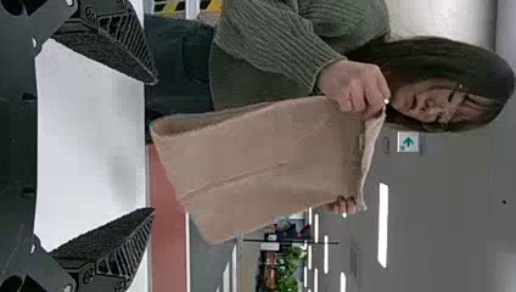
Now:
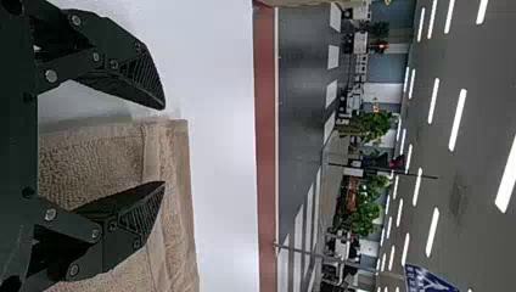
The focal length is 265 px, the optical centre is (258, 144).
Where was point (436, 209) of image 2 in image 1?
[342, 274]
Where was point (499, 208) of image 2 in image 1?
[382, 264]
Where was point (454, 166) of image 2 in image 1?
[349, 231]
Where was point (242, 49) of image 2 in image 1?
[136, 166]
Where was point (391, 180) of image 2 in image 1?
[305, 251]
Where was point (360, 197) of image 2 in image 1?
[279, 272]
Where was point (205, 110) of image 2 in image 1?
[107, 208]
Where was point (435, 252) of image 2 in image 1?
out of view
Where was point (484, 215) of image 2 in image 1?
[375, 273]
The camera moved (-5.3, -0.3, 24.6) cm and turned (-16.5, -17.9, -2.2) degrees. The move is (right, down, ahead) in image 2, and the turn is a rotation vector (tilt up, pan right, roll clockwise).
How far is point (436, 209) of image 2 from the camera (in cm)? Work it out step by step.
In image 1: (342, 274)
Lens distortion: small
With the camera's turn undone = (342, 274) rotated by (16.5, 17.9, 2.2) degrees = (428, 206)
Parallax in x = 428 - 436 = -8 px, too small to triangulate
Estimated depth ≈ 605.6 cm
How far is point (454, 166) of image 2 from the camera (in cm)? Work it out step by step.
In image 1: (349, 231)
Lens distortion: small
With the camera's turn undone = (349, 231) rotated by (16.5, 17.9, 2.2) degrees = (445, 164)
Parallax in x = 445 - 454 = -9 px, too small to triangulate
Estimated depth ≈ 521.9 cm
